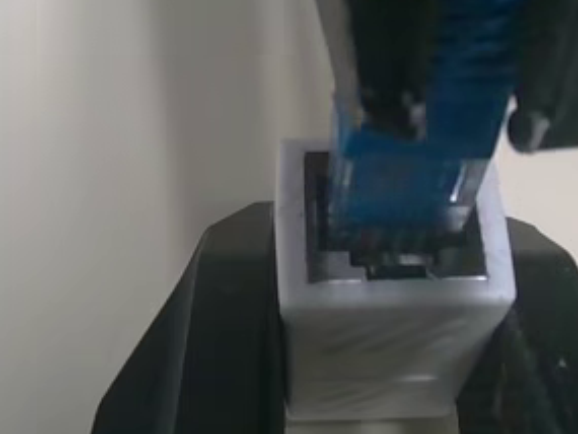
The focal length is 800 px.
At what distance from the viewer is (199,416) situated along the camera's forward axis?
0.205ft

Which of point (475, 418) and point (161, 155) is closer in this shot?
point (475, 418)

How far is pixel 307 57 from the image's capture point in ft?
0.401

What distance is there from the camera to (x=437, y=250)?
0.072 m

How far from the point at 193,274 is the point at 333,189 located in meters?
0.016

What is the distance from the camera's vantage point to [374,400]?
8.7 centimetres

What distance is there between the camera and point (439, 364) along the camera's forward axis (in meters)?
0.080

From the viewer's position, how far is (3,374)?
0.105 m

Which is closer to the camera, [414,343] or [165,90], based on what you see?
[414,343]

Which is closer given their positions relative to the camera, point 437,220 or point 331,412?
point 437,220

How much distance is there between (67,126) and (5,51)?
1.7 cm

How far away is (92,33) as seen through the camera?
0.405 ft

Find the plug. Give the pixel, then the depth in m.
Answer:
(404,173), 0.063 m

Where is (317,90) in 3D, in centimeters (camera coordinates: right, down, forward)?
(0.4, -1.9, 12.0)

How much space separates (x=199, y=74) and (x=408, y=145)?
0.067 m

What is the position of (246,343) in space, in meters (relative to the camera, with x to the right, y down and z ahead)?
(-0.003, 0.010, 0.067)

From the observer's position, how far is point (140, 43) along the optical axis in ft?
0.403

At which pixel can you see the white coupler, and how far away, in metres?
[386, 325], 0.073 metres
